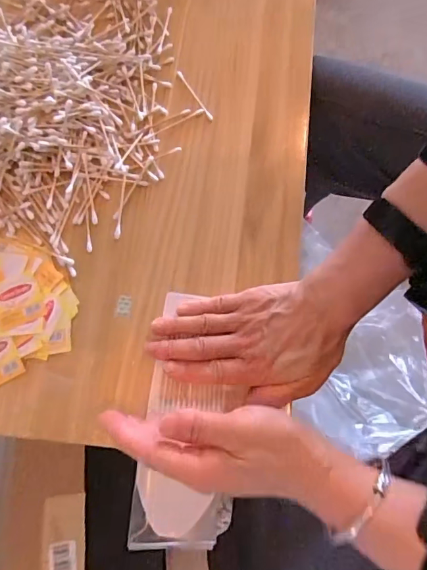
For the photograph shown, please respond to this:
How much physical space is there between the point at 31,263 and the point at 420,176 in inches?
14.08

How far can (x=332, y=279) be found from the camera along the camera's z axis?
1.184 feet

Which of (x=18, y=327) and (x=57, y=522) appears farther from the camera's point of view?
(x=57, y=522)

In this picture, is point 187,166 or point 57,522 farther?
point 57,522

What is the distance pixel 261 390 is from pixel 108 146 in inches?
11.17

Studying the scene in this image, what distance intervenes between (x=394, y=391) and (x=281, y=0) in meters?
0.720

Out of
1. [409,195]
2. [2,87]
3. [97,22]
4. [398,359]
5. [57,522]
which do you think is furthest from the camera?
[398,359]

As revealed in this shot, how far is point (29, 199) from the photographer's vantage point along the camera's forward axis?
17.32 inches

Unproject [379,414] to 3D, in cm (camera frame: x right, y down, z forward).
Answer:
(28.1, 21.2, 76.3)

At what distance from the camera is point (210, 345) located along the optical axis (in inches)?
15.64

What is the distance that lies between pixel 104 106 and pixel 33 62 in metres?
0.081

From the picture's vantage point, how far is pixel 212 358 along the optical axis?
0.397 m

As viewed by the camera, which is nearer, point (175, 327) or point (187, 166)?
point (175, 327)

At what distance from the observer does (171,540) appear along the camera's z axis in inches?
15.40

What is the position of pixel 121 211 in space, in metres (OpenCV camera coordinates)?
(-0.093, -0.077, 0.449)

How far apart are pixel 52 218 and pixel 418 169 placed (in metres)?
0.344

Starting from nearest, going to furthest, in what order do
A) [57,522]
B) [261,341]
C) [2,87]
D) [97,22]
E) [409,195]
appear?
[409,195]
[261,341]
[2,87]
[97,22]
[57,522]

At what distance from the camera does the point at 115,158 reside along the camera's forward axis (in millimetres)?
447

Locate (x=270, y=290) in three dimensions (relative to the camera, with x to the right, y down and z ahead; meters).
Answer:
(0.053, 0.003, 0.405)

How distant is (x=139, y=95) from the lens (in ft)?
1.574

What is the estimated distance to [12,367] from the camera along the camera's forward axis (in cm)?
41.9

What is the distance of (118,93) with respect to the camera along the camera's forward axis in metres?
0.472

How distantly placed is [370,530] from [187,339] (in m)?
0.196
